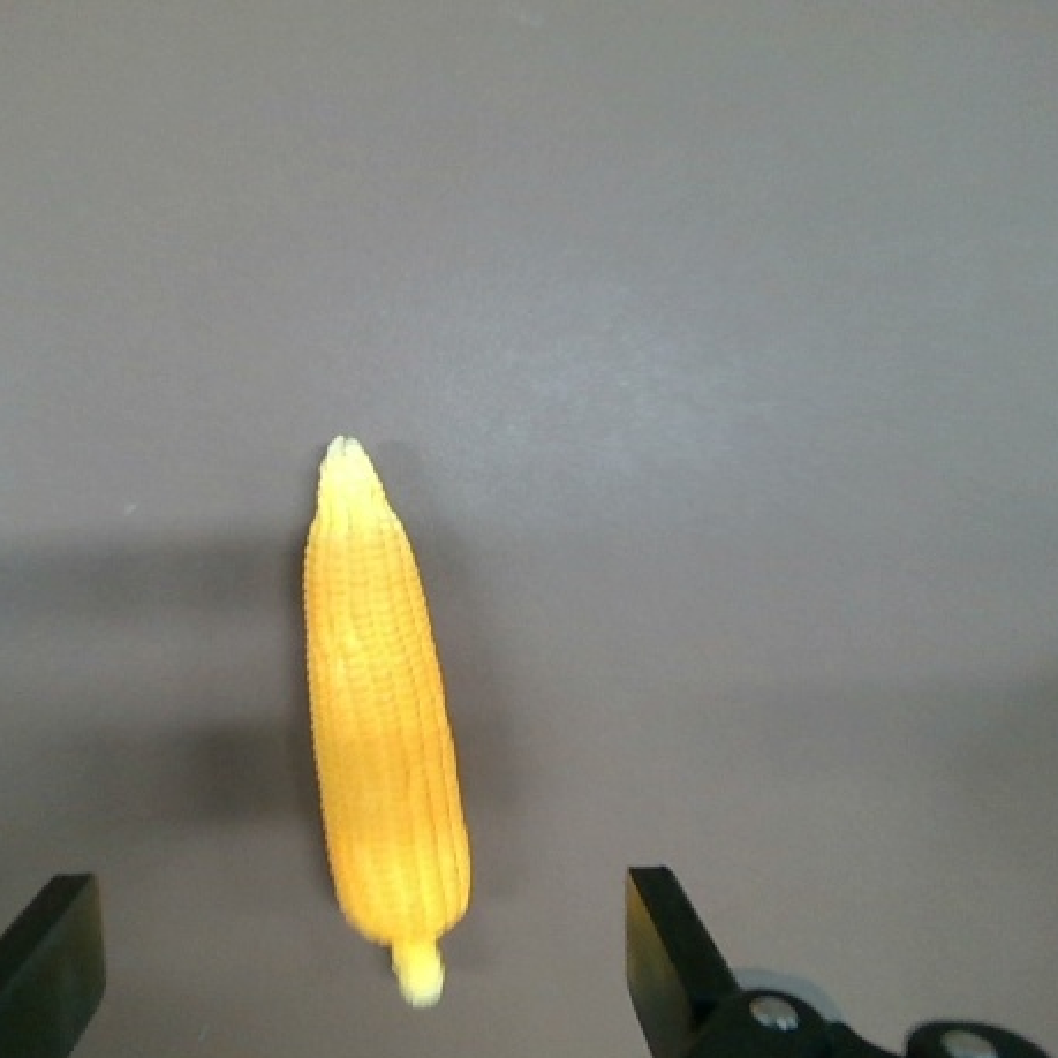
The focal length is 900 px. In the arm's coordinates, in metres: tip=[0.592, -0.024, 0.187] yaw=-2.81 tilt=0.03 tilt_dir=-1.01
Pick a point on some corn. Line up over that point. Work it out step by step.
Corn: at (381, 708)
Going straight down, the gripper lands at: (392, 703)
Offset right in the image ≈ -0.004 m
Offset up in the image ≈ -0.002 m
Image right, in the arm's axes = (cos(yaw), sin(yaw)) = (cos(-2.81), sin(-2.81)) = (-0.946, -0.326)
Image up, in the arm's axes = (-sin(yaw), cos(yaw)) = (0.326, -0.946)
Move = offset right × image right + offset up × image up = -0.004 × (-0.946, -0.326) + (-0.002) × (0.326, -0.946) = (0.003, 0.003) m
Goal = tip + move = (0.592, -0.024) + (0.003, 0.003) = (0.595, -0.021) m
Distance to move = √(0.003² + 0.003²) = 0.004 m
Lined up to begin with (within 0.02 m)? 0.004 < 0.02, so yes
